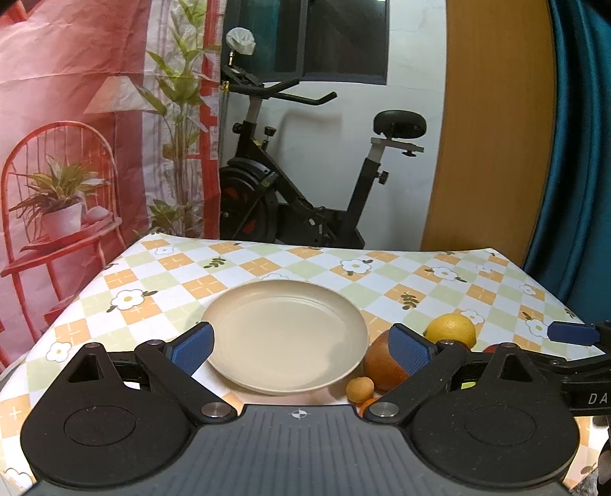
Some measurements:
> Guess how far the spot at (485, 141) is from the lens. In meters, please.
I'd estimate 0.549 m.
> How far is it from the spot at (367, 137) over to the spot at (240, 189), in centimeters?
Best guess: 63.3 cm.
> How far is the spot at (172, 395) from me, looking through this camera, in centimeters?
6.4 cm, roughly.
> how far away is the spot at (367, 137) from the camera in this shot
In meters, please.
1.223 m from the camera.
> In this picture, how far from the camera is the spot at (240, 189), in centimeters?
It's about 126.0 cm away.
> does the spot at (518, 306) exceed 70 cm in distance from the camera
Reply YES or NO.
NO
